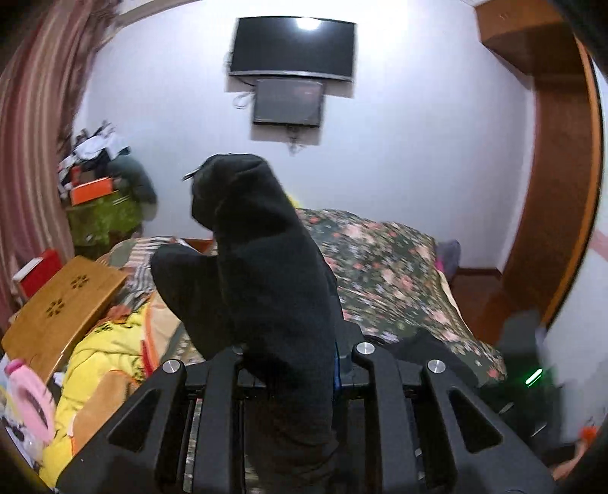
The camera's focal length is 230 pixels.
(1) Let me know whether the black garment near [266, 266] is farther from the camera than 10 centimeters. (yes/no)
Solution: No.
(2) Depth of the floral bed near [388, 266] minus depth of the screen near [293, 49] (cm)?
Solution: -30.5 centimeters.
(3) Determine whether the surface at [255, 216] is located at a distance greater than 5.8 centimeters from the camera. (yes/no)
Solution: Yes.
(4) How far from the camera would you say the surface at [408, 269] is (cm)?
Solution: 67.1 centimeters.
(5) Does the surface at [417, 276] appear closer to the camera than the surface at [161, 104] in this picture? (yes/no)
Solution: Yes.
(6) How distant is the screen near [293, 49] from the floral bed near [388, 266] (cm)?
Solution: 122.8 centimeters.
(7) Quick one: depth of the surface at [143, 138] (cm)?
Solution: 117.2 centimeters.
